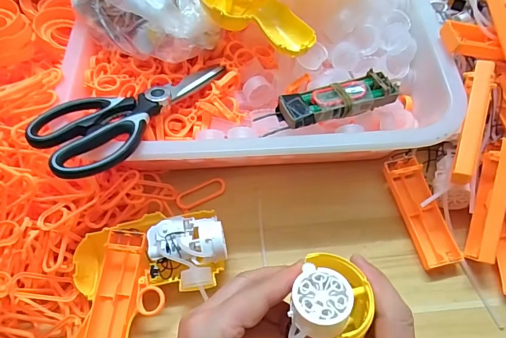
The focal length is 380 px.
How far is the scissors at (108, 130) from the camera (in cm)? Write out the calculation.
Edges: (31, 121), (220, 74)
Actual size parallel to the image plane ≈ 17.8 cm
Size in pixels = √((220 − 31)² + (121 − 74)²) = 195 px
Depth = focal length × actual size ÷ size in pixels = 380 × 17.8 ÷ 195 = 34.7 cm
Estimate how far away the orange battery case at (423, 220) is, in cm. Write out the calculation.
Edges: (399, 158), (445, 265)
Actual size parallel to the image plane ≈ 11.3 cm
Size in pixels = √((445 − 399)² + (265 − 158)²) = 116 px
Depth = focal length × actual size ÷ size in pixels = 380 × 11.3 ÷ 116 = 37.0 cm
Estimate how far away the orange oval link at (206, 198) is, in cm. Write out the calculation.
Edges: (177, 205), (225, 183)
Actual size parallel to the image plane ≈ 5.6 cm
Size in pixels = √((225 − 177)² + (205 − 183)²) = 53 px
Depth = focal length × actual size ÷ size in pixels = 380 × 5.6 ÷ 53 = 40.2 cm
